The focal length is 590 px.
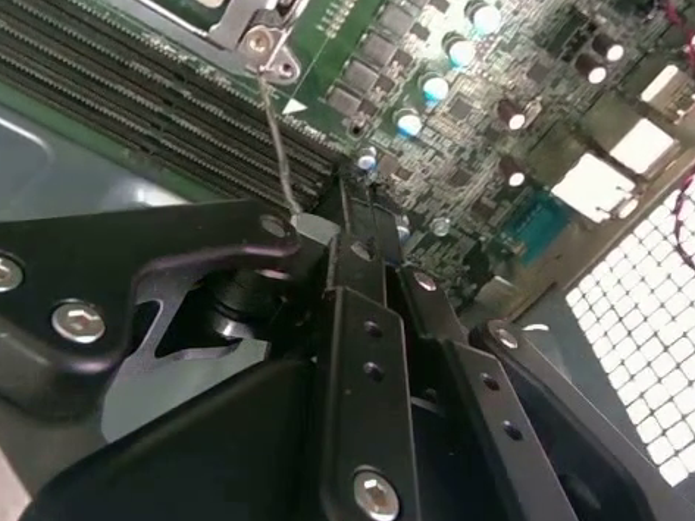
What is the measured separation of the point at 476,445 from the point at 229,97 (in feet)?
0.505

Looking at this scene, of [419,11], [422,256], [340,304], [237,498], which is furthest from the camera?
[422,256]

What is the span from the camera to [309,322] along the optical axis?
10.4 centimetres

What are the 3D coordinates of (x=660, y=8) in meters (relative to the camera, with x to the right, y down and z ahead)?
(0.091, -0.073, 0.170)

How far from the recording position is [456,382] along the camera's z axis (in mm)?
92

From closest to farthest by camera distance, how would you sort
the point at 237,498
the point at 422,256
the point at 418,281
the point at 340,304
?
the point at 237,498 < the point at 340,304 < the point at 418,281 < the point at 422,256

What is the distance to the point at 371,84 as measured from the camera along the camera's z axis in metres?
0.191

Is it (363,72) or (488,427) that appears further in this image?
(363,72)

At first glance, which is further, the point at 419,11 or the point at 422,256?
the point at 422,256

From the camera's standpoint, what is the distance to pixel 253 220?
4.22 inches

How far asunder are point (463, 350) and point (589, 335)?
10.3 cm

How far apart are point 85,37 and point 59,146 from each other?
4.0 cm

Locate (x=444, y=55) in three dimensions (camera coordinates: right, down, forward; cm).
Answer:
(3.2, -6.8, 19.3)

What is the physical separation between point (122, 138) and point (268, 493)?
172mm

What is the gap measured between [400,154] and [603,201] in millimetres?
70

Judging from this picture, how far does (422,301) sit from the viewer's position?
0.382ft

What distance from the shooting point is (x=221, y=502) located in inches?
2.42

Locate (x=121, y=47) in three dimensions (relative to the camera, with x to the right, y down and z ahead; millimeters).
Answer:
(-75, -71, 187)

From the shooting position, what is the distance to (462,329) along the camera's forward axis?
114 mm

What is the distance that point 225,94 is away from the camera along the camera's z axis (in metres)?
0.198

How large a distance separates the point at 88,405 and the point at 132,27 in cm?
15.3

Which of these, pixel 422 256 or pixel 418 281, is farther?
pixel 422 256

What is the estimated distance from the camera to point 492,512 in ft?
0.239
